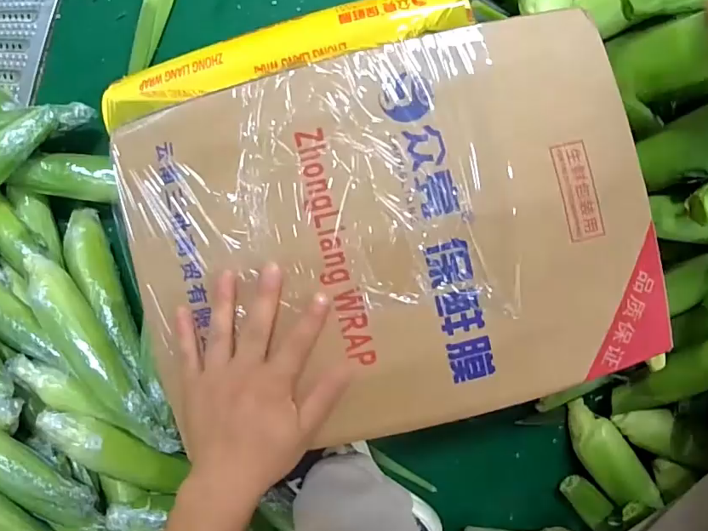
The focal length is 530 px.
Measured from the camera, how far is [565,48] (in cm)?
37.4

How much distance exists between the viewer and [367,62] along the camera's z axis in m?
0.385

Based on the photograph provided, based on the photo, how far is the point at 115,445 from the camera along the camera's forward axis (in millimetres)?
474

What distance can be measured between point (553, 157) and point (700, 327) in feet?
0.900

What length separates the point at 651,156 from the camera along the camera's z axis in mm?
444

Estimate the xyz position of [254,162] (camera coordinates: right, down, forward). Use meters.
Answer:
(-0.078, -0.080, 0.397)

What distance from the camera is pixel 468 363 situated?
1.298 ft

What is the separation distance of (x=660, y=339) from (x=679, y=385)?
0.543 ft

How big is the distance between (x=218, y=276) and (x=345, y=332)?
0.109 m

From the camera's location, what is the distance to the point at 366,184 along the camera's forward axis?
394 mm

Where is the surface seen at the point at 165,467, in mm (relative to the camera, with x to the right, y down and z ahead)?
(-197, 217, 501)

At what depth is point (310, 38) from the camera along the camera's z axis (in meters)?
0.497

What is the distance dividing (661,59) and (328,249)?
32.6cm

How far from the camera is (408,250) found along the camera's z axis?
394mm

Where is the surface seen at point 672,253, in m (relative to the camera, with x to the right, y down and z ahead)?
(0.359, -0.009, 0.512)

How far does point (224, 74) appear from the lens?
1.655 ft

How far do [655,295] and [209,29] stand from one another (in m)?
0.580
